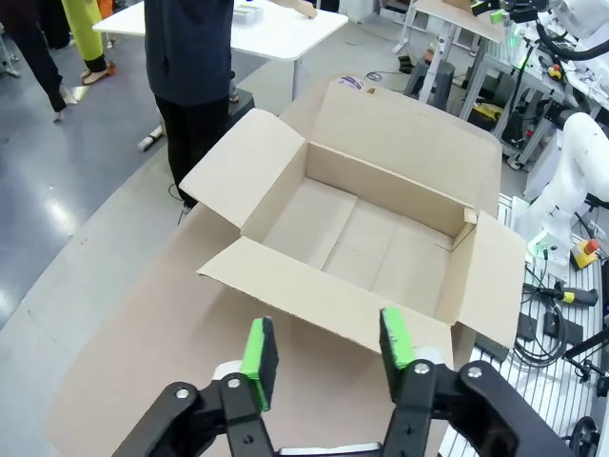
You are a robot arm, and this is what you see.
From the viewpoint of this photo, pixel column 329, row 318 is 39.7 cm away.
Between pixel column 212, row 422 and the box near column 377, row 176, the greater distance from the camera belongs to the box near column 377, row 176.
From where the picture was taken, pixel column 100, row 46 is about 220.9 cm away.
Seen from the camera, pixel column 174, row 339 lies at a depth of 51.7 cm.
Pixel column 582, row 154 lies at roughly 60.2 cm from the camera.
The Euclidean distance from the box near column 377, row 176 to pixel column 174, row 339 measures 46.8 cm.
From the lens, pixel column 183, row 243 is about 62.0 cm away.
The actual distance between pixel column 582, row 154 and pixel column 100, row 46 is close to 314.4 cm.
